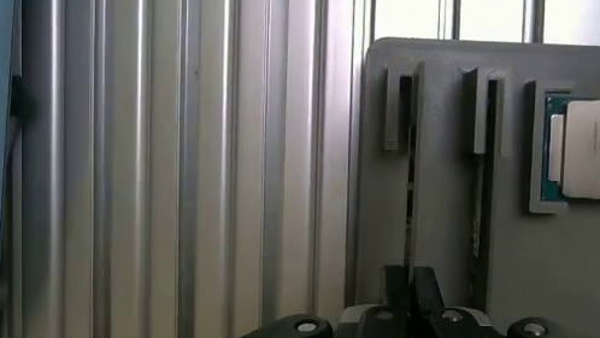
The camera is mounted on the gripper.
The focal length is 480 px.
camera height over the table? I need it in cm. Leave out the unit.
22.2
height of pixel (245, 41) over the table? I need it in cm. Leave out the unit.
0.0
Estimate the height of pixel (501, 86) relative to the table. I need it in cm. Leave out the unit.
3.2
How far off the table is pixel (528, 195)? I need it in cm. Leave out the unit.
1.6
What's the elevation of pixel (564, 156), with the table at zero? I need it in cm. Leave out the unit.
2.1
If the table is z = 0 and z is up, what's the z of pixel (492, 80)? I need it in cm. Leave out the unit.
2.9
